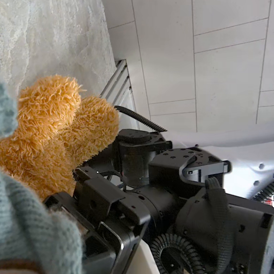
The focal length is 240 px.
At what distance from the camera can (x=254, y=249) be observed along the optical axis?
0.187 meters

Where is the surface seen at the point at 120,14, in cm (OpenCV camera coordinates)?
(-5.0, -27.9, 62.3)

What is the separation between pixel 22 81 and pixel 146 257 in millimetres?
259

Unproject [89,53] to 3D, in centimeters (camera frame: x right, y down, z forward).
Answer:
(-10.0, -15.7, 49.0)

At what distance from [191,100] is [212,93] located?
0.161 feet

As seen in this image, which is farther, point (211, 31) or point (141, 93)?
point (141, 93)

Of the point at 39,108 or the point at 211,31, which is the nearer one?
the point at 39,108

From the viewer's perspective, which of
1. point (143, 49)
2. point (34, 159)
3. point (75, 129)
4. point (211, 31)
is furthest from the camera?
point (143, 49)

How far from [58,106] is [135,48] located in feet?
1.722

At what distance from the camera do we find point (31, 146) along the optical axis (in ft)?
0.556

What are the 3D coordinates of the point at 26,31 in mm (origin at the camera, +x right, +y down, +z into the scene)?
(-152, -138, 312)

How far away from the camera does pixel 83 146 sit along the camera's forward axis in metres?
0.217

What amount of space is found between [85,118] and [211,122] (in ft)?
1.906

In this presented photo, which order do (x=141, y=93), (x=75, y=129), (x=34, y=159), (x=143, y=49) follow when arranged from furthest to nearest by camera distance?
(x=141, y=93), (x=143, y=49), (x=75, y=129), (x=34, y=159)

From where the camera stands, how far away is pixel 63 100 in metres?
0.181

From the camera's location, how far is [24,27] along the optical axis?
30.8 centimetres

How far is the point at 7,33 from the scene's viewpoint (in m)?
0.278

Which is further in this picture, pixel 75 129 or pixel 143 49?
pixel 143 49

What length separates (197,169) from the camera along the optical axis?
0.869ft

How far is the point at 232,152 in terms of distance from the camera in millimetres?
306

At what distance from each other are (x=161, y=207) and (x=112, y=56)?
18.25 inches

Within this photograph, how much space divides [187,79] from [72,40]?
35.7cm

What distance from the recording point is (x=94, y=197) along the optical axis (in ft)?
0.525
